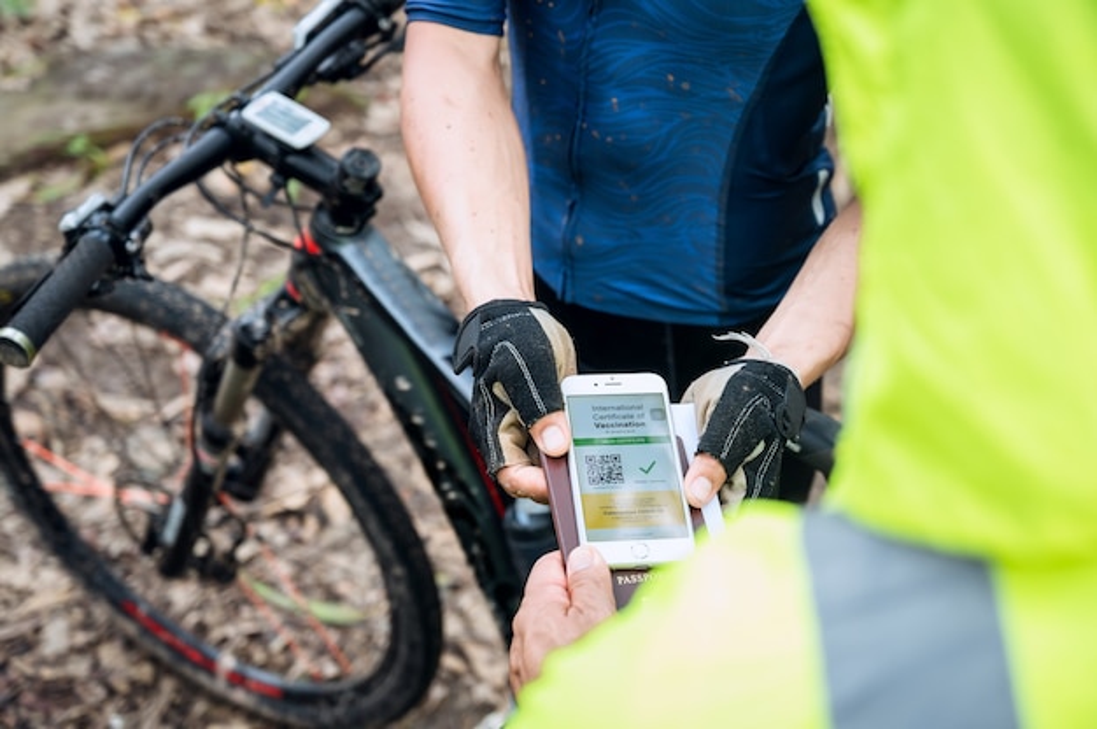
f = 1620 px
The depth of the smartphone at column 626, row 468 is 1.16 m.
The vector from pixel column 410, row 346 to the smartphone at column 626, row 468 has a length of 0.33 m.
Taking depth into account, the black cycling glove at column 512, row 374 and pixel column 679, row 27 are 0.31 m apart.
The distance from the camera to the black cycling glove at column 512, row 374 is 1.16 m.
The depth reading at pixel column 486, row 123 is 1.32 m.
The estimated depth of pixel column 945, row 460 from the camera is 0.74 m.
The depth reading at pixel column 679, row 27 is 1.25 m.
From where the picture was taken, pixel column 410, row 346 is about 1.42 m away.
